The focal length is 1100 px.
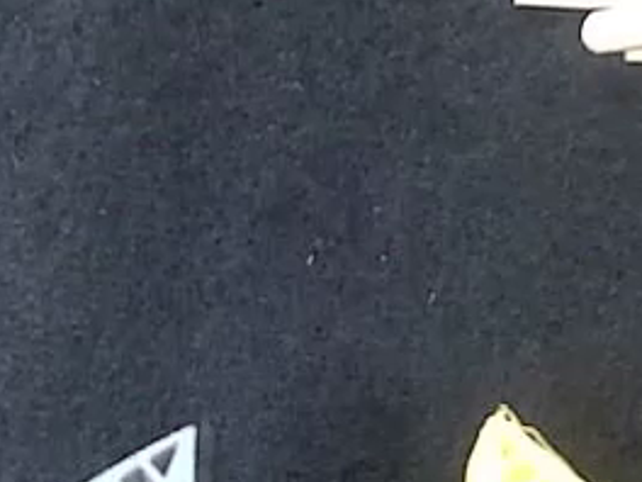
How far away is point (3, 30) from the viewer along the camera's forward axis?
0.563ft

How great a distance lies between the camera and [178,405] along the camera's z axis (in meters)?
0.15

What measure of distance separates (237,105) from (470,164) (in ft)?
0.12

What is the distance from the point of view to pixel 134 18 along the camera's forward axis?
17.0 centimetres

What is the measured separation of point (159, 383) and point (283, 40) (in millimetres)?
54

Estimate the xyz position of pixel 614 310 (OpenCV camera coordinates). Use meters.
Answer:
(0.039, 0.009, 0.151)

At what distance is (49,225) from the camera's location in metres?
0.16

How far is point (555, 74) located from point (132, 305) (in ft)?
0.23

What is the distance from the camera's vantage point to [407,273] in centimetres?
15.5

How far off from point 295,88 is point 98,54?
0.102 ft

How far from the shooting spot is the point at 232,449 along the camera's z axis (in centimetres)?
15.1

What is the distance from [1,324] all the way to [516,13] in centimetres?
8.7

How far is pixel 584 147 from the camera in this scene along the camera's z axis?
0.515 feet

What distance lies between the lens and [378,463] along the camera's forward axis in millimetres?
149

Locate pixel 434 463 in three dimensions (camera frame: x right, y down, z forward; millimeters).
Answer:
(15, 30, 148)

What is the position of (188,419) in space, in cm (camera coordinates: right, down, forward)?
(-1.8, 2.5, 15.3)

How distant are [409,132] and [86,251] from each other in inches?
1.97

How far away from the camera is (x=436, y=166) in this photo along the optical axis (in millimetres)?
158
